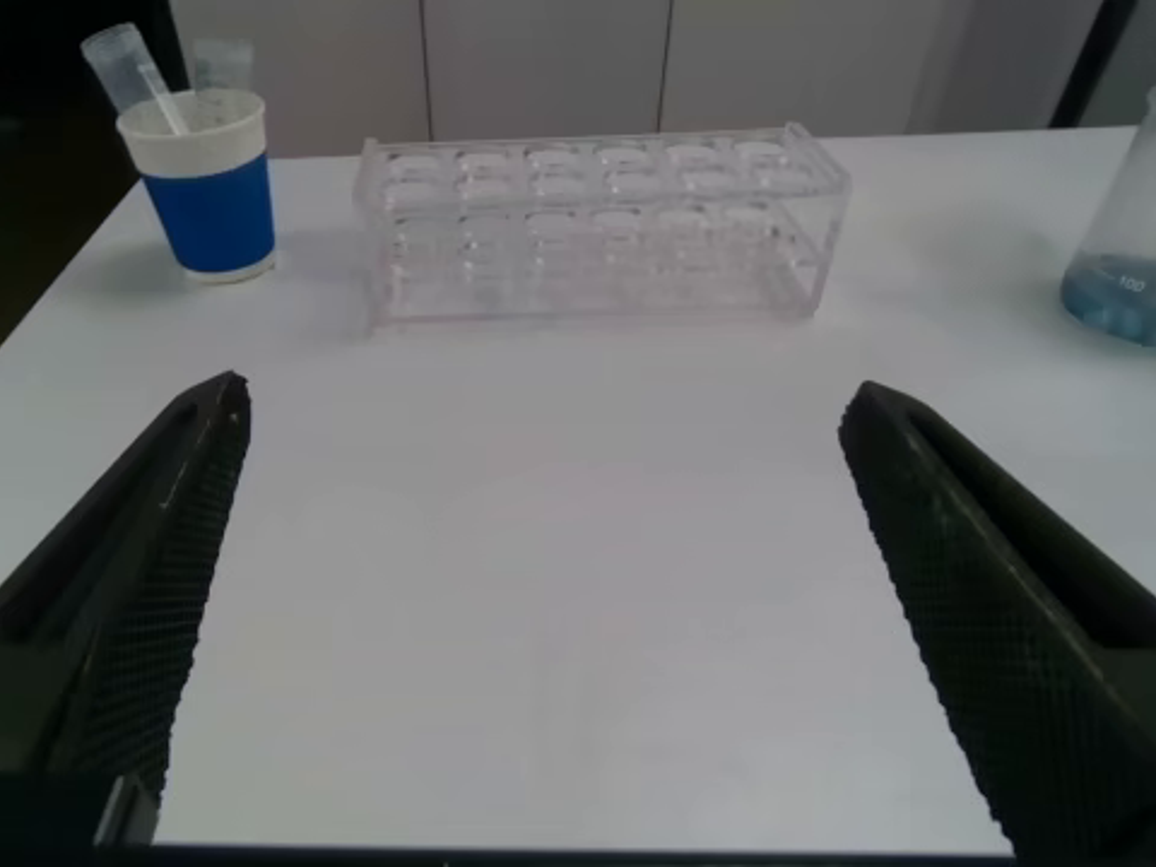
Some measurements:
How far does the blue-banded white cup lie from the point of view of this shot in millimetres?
The camera sees the blue-banded white cup at a depth of 406 mm.
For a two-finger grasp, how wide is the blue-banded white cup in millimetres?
The real width of the blue-banded white cup is roughly 64 mm.
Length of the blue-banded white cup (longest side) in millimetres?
The object referred to as the blue-banded white cup is roughly 104 mm long.
